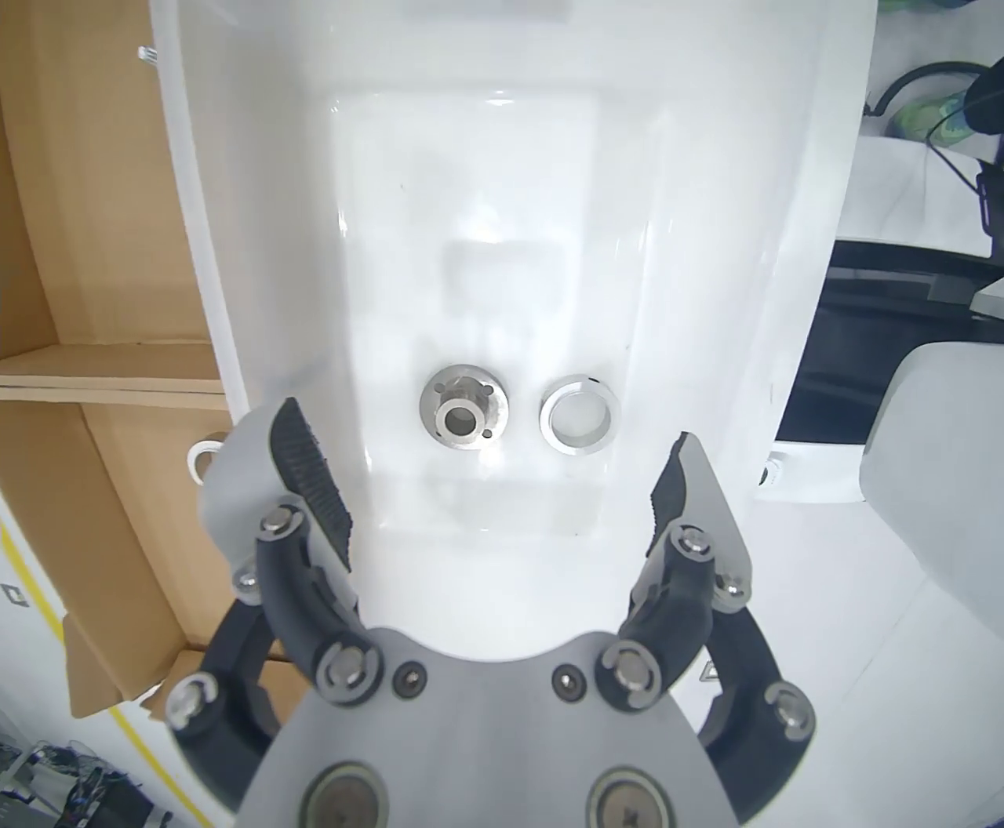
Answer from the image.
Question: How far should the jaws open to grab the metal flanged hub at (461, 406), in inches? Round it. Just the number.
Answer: 2

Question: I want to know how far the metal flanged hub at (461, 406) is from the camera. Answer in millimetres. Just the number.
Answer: 218

